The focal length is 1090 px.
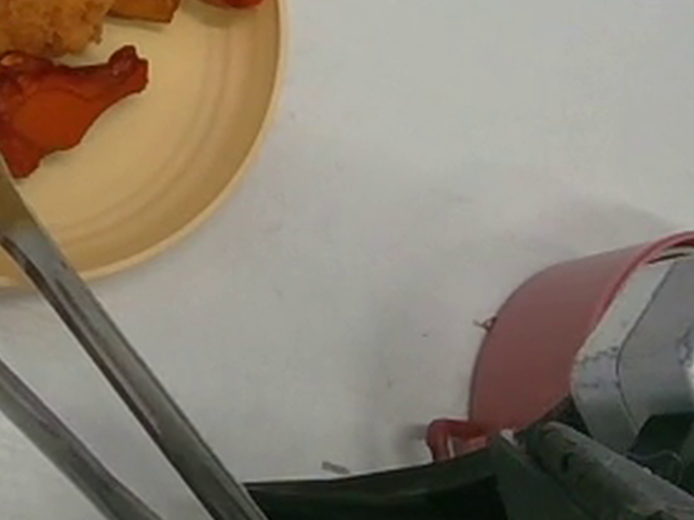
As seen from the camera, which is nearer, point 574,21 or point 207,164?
point 207,164

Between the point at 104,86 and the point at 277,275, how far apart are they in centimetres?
9.8

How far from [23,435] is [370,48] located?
0.688ft

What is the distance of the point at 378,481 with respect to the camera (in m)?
0.28

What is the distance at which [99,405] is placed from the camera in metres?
0.36

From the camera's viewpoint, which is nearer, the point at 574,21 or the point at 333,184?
the point at 333,184

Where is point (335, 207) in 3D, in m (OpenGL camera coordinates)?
(-0.005, 0.020, -0.428)

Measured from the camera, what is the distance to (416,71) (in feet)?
1.50

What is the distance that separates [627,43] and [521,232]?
0.11 metres

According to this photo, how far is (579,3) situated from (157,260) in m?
0.24

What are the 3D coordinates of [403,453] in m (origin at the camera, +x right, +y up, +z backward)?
(0.021, -0.076, -0.425)

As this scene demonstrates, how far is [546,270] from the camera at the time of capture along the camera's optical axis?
465mm

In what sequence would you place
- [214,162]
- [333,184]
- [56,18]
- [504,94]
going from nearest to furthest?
[56,18] → [214,162] → [333,184] → [504,94]

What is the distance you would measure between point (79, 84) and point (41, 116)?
19 mm

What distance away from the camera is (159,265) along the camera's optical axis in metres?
0.39

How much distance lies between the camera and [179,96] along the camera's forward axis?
15.55 inches

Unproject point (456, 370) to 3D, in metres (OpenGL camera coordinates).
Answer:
(0.043, -0.045, -0.444)

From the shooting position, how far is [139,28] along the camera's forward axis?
15.46 inches

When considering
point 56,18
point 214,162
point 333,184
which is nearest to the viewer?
point 56,18

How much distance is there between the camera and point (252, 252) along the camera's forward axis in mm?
406

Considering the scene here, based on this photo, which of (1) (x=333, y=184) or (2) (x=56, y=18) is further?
(1) (x=333, y=184)

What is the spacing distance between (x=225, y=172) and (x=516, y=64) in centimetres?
16.7

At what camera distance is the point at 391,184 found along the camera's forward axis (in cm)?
44.3
